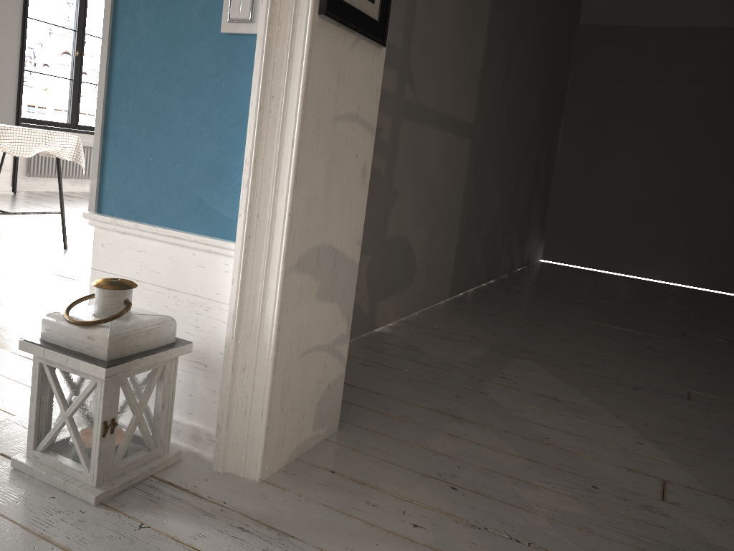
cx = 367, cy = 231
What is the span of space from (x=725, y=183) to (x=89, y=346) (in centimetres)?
655

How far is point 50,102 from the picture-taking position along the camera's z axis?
136 ft

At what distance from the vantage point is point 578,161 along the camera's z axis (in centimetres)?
700

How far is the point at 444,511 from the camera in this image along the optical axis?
5.24 ft

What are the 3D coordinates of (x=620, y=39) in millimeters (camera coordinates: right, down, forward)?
(2702, -2056, 6762)

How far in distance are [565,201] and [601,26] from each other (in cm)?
192

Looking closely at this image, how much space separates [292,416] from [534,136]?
4690 millimetres

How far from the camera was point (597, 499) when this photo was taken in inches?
69.3

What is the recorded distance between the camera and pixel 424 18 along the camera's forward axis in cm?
318

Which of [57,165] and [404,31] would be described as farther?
[57,165]

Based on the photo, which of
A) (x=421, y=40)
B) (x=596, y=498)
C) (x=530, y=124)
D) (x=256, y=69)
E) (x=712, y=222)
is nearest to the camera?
(x=256, y=69)

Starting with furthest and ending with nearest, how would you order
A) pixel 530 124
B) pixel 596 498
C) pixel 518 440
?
1. pixel 530 124
2. pixel 518 440
3. pixel 596 498

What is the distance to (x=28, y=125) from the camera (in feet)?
23.5

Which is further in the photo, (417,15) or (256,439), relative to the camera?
(417,15)

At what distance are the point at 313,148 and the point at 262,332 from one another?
0.48 m

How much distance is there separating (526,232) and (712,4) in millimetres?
2986

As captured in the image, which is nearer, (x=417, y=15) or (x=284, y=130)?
(x=284, y=130)

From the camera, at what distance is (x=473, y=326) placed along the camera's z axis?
3596 millimetres

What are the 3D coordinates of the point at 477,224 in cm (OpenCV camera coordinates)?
(81, -6, 464)

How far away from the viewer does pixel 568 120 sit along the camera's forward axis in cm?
703

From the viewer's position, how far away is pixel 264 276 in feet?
5.19

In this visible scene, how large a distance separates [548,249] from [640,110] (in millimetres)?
1767

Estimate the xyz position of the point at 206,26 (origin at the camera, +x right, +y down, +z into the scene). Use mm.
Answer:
(-422, -542, 1671)
